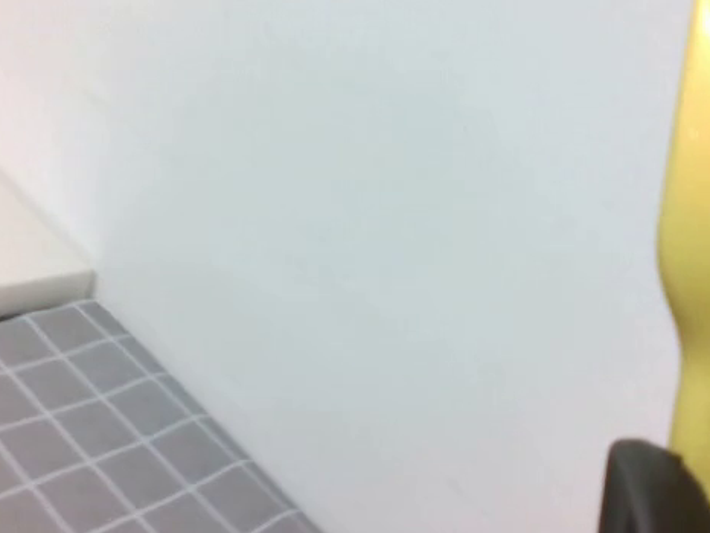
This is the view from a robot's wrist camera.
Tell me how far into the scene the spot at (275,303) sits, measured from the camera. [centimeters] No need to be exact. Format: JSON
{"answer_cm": 56}
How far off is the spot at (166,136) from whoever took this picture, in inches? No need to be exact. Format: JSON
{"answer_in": 24}
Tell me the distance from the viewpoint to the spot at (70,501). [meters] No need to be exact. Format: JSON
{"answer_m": 0.53}
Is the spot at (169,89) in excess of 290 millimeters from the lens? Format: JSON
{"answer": true}
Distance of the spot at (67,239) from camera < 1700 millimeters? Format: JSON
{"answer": true}
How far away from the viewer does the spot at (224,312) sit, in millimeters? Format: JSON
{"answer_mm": 597}
